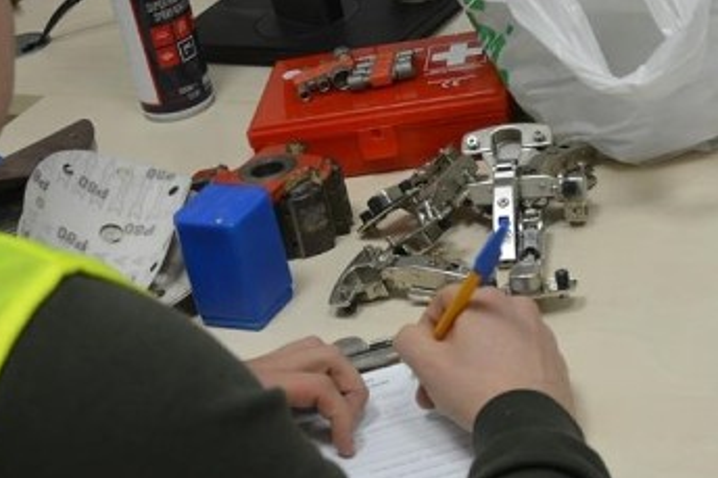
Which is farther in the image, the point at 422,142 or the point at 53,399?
the point at 422,142

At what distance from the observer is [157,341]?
1.98ft

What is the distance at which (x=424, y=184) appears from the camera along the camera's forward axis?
119 centimetres

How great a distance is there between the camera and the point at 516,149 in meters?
1.21

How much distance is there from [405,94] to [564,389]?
1.45ft

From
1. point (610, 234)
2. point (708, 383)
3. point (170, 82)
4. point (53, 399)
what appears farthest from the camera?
point (170, 82)

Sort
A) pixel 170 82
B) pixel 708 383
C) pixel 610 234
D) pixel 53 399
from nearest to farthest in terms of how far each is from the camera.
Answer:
pixel 53 399 < pixel 708 383 < pixel 610 234 < pixel 170 82

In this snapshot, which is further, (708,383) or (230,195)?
(230,195)

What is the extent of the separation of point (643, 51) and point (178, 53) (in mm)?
420

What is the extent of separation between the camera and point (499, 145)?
122cm

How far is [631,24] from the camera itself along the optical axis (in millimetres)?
1233

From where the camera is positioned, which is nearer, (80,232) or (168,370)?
(168,370)

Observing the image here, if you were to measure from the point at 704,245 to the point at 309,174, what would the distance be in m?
0.30

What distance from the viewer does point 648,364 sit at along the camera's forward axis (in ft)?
3.18

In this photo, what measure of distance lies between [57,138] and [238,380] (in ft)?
2.69

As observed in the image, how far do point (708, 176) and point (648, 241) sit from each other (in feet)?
0.32

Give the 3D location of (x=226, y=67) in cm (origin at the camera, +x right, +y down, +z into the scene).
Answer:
(-13, -16, 153)

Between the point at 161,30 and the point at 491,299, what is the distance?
541mm

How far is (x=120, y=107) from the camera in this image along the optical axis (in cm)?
150

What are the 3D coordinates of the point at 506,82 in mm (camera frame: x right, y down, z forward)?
(116, -123, 1258)

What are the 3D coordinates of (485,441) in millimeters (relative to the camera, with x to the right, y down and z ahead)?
(68, 109, 852)

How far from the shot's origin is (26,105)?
5.11 ft

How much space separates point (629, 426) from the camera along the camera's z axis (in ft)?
3.01
